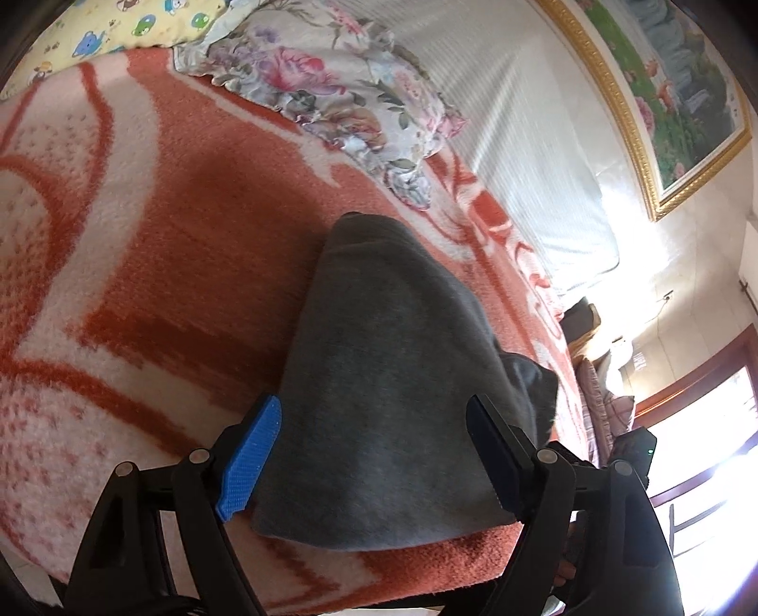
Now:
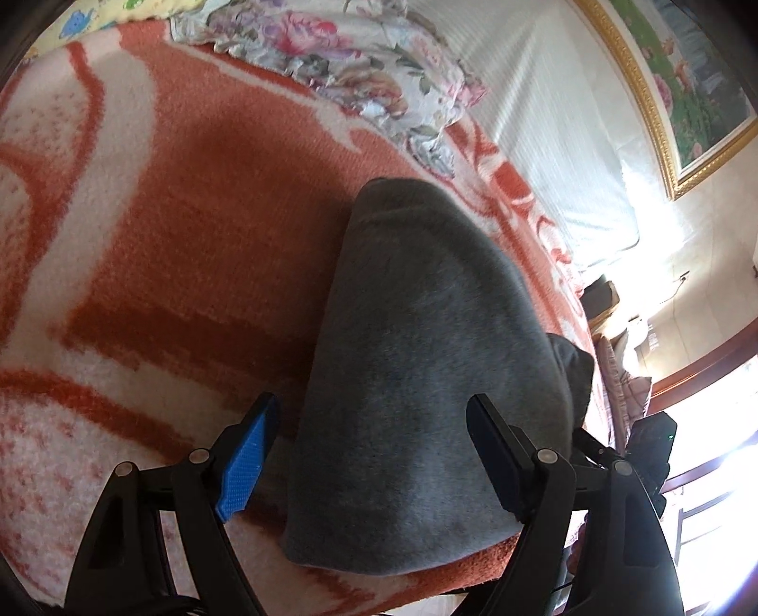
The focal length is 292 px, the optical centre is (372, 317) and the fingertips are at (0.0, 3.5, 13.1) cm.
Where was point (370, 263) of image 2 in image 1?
[334, 289]
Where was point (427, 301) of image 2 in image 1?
[379, 321]
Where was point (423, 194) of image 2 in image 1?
[384, 230]
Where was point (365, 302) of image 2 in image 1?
[327, 319]
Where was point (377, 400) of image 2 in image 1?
[332, 399]
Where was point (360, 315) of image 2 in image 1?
[322, 330]
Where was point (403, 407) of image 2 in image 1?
[354, 406]
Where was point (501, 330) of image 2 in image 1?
[446, 347]
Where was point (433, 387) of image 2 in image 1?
[381, 392]
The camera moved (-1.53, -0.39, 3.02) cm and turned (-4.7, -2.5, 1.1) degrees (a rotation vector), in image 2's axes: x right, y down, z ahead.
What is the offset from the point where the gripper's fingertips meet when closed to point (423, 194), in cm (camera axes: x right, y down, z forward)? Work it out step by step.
Same point in image 1: (384, 230)
Lens distortion: too large to triangulate
Depth ≈ 16.0 cm
Right of the camera ≈ 3.0 cm
Down from the camera ≈ -7.3 cm
From the fingertips = (right, down, depth) − fingertips = (3.0, -7.3, 16.0) − (0.0, 3.5, 13.1) = (3.0, -10.8, 2.9) cm
Is that point where the fingertips would close? no
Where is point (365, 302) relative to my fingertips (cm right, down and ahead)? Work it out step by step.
Same point in image 1: (327, 319)
Lens distortion: small
Corrected for the turn = (327, 319) rotated by (4.7, 2.5, -1.1) degrees = (340, 296)
Shift in x = 340 − 365 = -25 px
Pixels from centre = 340 − 372 = -32 px
Depth = (focal length × move right − pixels from centre × move ahead) ÷ shift = (292 × (-1.53) − (-32) × 3.02) ÷ (-25) = (-446.76 − (-96.64)) ÷ (-25) = -350.12 ÷ (-25) = 14.0 cm
Right of the camera = (x − centre x) × depth ÷ focal length = (365 − 372) × 14.0 ÷ 292 = -0.3 cm
Down from the camera = (y − centre y) × depth ÷ focal length = (302 − 317) × 14.0 ÷ 292 = -0.7 cm
From the fingertips = (right, down, depth) − fingertips = (-0.3, -0.7, 14.0) − (0.0, 3.5, 13.1) = (-0.3, -4.2, 0.9) cm
Is that point where the fingertips would close? no
